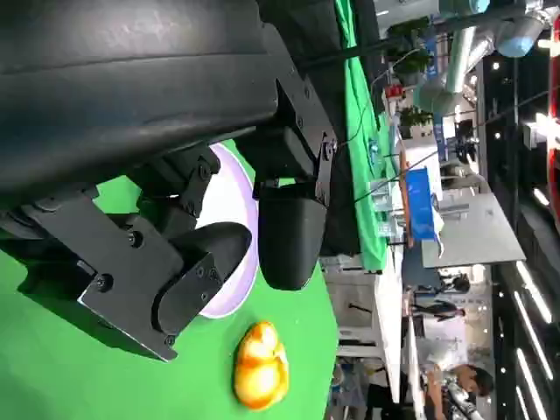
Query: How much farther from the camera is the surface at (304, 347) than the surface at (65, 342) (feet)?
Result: 1.3 ft
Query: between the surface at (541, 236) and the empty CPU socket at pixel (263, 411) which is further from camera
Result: No empty CPU socket in view, so I can't say.
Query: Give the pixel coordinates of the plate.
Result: (237, 293)
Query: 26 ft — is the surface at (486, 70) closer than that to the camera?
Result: Yes
